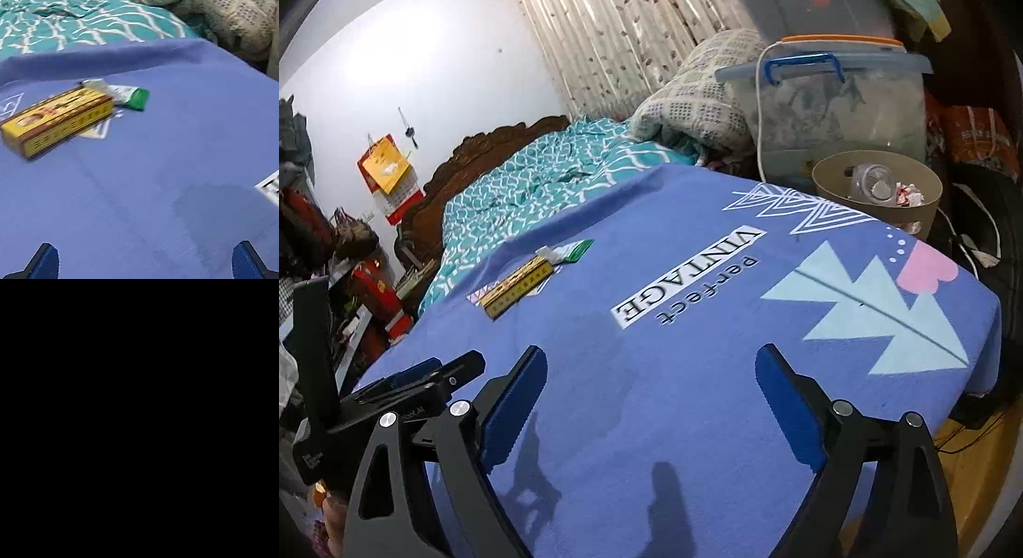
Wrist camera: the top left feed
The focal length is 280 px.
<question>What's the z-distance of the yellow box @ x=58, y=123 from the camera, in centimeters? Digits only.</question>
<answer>27.0</answer>
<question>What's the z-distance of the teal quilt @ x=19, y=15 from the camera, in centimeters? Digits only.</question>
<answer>94.8</answer>
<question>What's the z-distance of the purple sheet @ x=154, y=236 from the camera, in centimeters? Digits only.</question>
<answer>18.6</answer>
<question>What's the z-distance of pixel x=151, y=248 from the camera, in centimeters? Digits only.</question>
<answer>17.7</answer>
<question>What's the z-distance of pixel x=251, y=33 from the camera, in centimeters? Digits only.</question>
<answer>62.6</answer>
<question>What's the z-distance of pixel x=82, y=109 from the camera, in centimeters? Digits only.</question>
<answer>29.2</answer>
